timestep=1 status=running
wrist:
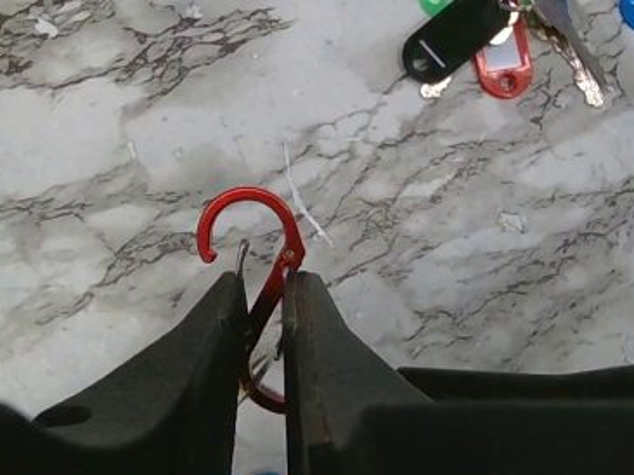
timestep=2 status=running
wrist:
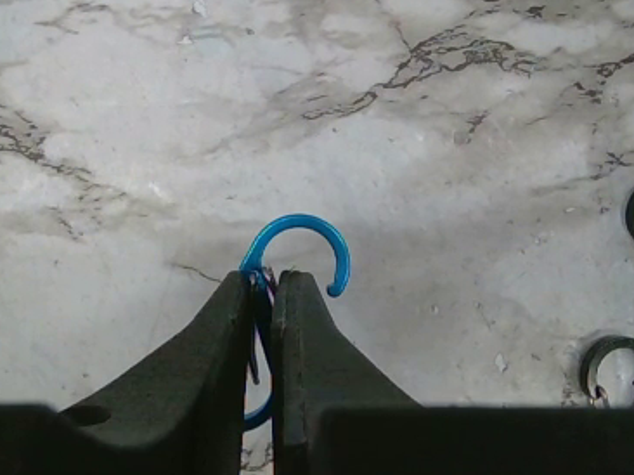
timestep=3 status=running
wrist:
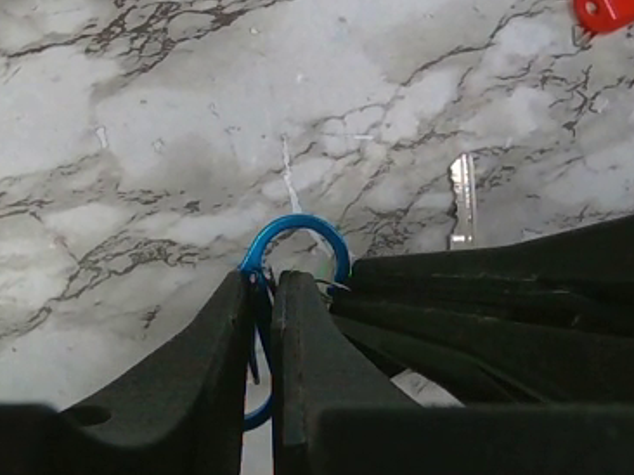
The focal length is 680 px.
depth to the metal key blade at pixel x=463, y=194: 23 cm
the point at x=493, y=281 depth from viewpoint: 12 cm
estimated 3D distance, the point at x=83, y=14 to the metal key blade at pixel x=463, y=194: 14 cm
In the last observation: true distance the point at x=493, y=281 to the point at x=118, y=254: 13 cm
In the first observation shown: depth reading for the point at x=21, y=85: 24 cm
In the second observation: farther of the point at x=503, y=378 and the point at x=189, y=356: the point at x=503, y=378
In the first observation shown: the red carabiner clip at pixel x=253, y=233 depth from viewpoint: 25 cm
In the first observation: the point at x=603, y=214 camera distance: 27 cm
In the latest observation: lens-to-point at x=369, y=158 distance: 22 cm
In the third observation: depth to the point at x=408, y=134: 23 cm
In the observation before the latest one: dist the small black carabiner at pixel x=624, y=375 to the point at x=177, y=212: 13 cm
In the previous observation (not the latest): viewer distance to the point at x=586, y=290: 19 cm
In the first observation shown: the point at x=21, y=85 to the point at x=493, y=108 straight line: 18 cm
